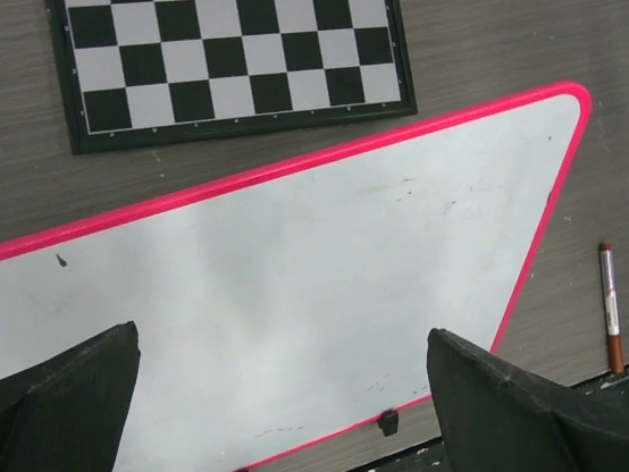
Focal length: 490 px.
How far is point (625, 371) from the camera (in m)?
0.544
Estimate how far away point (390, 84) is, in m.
0.468
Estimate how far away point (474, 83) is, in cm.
50.8
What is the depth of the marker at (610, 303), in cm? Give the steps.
Real size ≈ 14.5 cm
Endpoints: (604, 243), (617, 374)
Apparent size = sqrt((617 - 604)^2 + (374 - 243)^2) = 132 px
Distance = focal length * real size / apparent size = 490 * 14.5 / 132 = 53.8 cm
